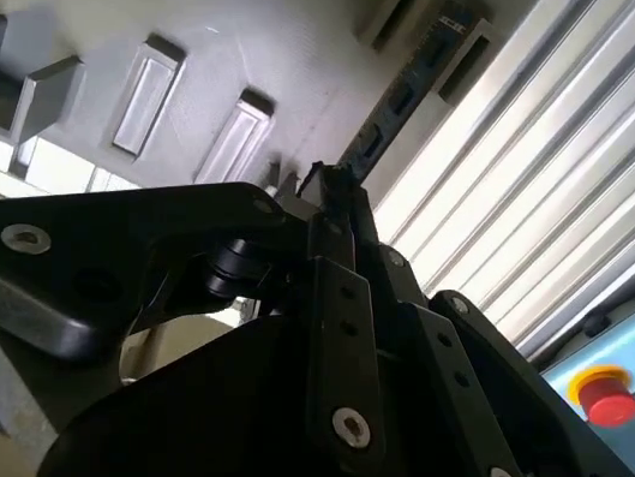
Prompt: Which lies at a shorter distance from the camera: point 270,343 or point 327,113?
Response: Point 270,343

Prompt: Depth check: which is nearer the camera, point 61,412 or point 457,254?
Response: Point 61,412

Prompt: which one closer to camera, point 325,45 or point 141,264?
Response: Point 141,264

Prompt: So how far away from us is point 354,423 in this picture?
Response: 6.5 cm

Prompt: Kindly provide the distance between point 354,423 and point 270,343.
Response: 2.3 cm

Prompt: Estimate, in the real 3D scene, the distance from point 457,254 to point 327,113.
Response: 11.9 cm

